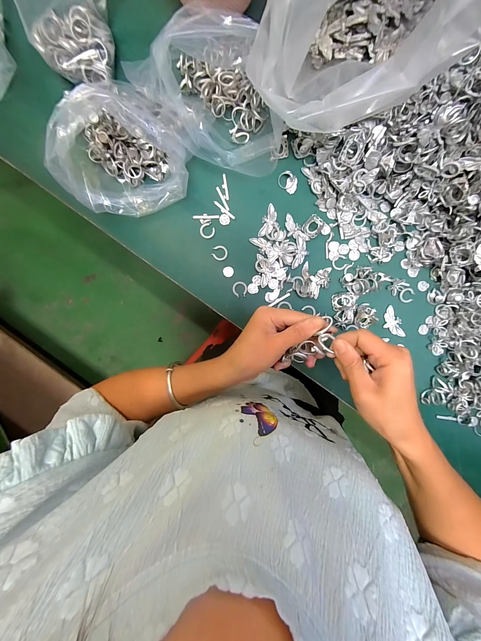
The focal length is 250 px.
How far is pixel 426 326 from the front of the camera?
371 millimetres

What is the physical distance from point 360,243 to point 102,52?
426 millimetres

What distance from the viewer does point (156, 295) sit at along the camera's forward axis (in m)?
1.06

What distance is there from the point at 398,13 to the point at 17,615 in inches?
23.68

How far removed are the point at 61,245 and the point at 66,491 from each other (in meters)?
1.13

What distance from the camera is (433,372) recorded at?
374mm

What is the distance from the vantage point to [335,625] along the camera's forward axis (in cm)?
14.4

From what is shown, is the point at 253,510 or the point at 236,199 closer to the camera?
the point at 253,510

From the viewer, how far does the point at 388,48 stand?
29.2cm

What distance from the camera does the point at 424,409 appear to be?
0.38 m

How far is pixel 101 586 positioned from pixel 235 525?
3.09 inches

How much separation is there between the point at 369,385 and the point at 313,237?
227 millimetres

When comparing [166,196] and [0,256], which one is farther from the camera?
[0,256]

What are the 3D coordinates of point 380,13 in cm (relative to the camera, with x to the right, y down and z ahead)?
(16.0, -34.9, 28.4)

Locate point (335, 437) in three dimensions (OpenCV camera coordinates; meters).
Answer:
(0.102, 0.126, 0.267)

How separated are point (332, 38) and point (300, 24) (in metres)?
0.12

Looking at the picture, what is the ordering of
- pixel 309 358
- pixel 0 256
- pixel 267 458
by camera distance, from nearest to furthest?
pixel 267 458 < pixel 309 358 < pixel 0 256

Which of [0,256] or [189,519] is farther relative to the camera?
[0,256]

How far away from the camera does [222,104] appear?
1.114 feet

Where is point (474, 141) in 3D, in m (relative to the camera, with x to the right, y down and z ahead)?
(0.279, -0.213, 0.297)

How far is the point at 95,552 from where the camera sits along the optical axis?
0.463 ft

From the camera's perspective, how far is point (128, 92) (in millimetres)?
324

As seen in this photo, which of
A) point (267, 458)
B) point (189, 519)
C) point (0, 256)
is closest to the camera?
point (189, 519)
